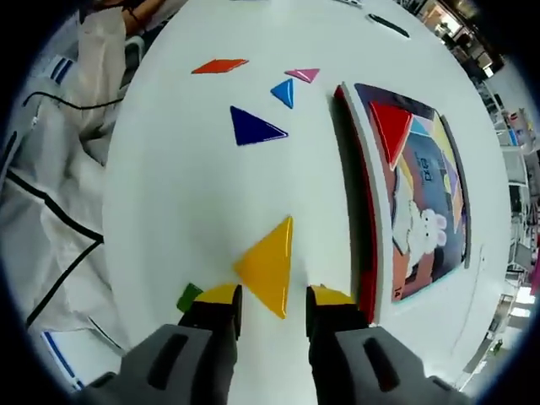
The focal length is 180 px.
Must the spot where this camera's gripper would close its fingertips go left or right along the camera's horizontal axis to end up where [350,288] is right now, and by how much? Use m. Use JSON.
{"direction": "right", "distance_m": 0.056}

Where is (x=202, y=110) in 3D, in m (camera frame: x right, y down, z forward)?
(-0.065, -0.085, 0.139)

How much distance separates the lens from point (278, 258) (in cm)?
13.1

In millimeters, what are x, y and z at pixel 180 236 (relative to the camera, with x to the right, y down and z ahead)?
(-74, 26, 128)

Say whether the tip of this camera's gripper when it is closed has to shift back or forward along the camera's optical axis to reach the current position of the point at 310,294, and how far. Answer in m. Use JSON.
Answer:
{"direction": "back", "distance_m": 0.034}

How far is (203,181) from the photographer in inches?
5.23

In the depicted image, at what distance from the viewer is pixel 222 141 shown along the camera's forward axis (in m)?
0.137

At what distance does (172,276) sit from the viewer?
12.5 centimetres

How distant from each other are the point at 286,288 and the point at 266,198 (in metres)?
0.073

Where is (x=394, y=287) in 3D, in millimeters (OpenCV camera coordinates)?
(98, 68, 108)

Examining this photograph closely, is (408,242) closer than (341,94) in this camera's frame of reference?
Yes

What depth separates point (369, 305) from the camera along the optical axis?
0.364 feet

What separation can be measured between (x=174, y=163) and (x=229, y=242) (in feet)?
0.271

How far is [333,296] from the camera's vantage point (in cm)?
8.6

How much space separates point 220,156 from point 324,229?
0.101 m

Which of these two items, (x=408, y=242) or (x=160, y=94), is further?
(x=160, y=94)

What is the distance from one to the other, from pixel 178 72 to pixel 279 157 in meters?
0.163

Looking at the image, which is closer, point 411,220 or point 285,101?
point 411,220

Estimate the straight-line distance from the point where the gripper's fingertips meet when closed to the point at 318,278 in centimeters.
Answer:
2.6

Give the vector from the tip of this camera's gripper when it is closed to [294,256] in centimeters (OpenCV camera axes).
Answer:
(0.5, -1.5, 0.4)

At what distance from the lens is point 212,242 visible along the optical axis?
12.9 cm

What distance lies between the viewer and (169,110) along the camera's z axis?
0.451 ft

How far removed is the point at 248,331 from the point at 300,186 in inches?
5.14

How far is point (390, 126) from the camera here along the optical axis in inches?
4.90

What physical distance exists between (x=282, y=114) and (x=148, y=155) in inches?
5.10
